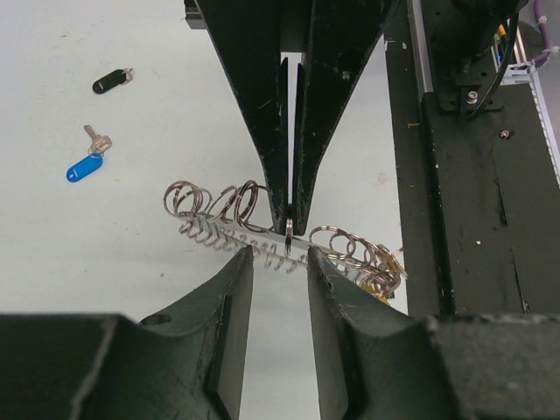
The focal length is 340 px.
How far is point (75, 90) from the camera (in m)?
0.463
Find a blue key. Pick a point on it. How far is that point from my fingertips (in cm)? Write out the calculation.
Where the fingertips would meet: at (278, 253), depth ≈ 14.9 cm
Blue key: at (88, 165), depth ≈ 41.1 cm
Ahead = object depth - fingertip depth = 41.1 - 14.9 = 26.2 cm
Right of the fingertips ≈ -23.4 cm
Down from the fingertips ≈ -7.4 cm
Total distance = √(ahead² + right² + down²) = √(26.2² + (-23.4)² + (-7.4)²) = 35.9 cm
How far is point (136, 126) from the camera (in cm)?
43.0
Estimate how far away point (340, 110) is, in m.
0.109
